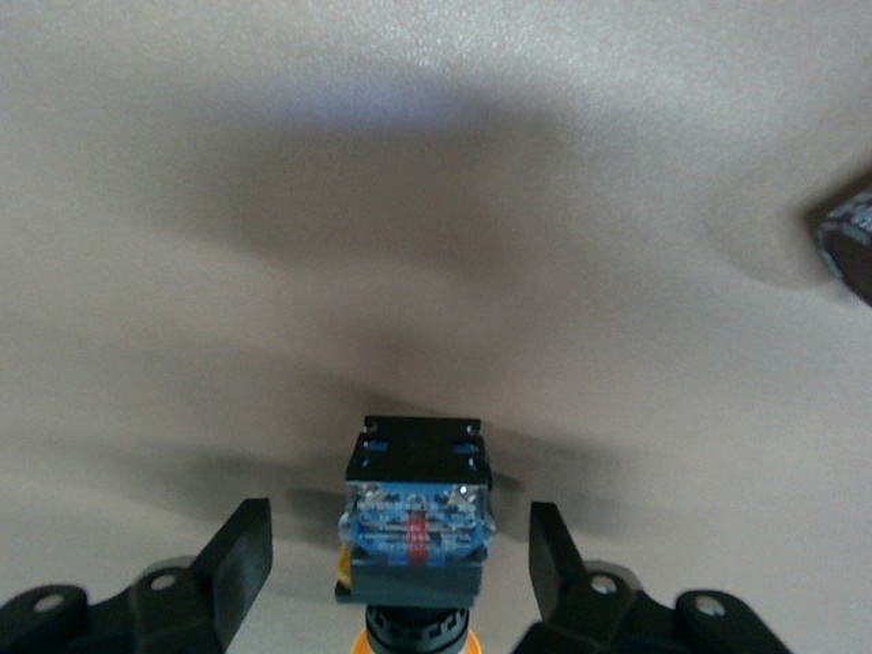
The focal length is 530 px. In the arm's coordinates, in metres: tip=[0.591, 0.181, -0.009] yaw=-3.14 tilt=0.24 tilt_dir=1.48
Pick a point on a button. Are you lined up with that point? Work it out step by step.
Button: at (409, 525)
Where the gripper would land: (404, 521)
Gap right in the image ≈ 0.004 m
Gap up in the image ≈ 0.027 m
Image right, in the arm's axes = (cos(yaw), sin(yaw)) = (cos(-3.14), sin(-3.14)) = (-1.000, -0.002)
Image up, in the arm's axes = (-sin(yaw), cos(yaw)) = (0.002, -1.000)
Move = gap right · image right + gap up · image up = 0.004 · (-1.000, -0.002) + 0.027 · (0.002, -1.000) = (-0.004, -0.027) m
Target = tip + move = (0.591, 0.181) + (-0.004, -0.027) = (0.587, 0.154) m
Length of the move = √((-0.004)² + (-0.027)²) = 0.027 m
Lined up (within 0.02 m)? 0.027 ≥ 0.02, so no
